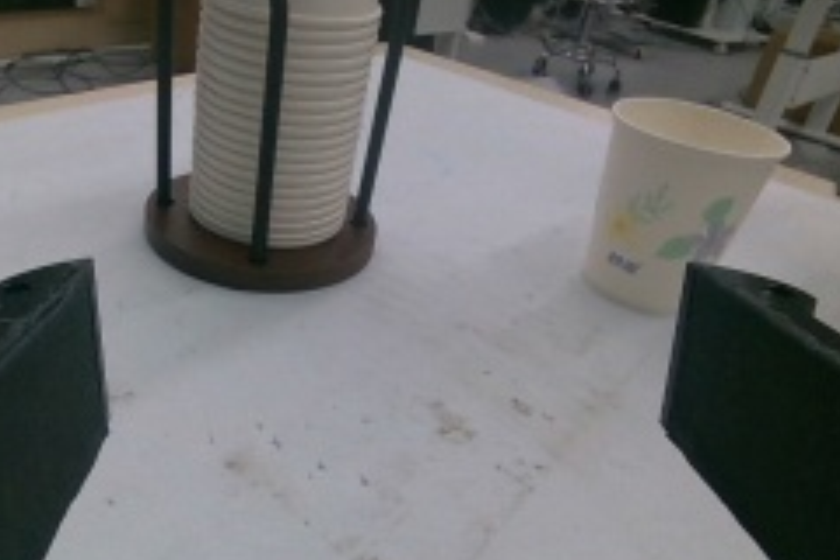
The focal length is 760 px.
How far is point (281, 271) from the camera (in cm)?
31.6
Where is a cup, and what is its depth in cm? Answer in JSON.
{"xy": [691, 155], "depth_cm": 29.8}
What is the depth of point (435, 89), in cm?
62.5
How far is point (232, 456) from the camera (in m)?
0.235
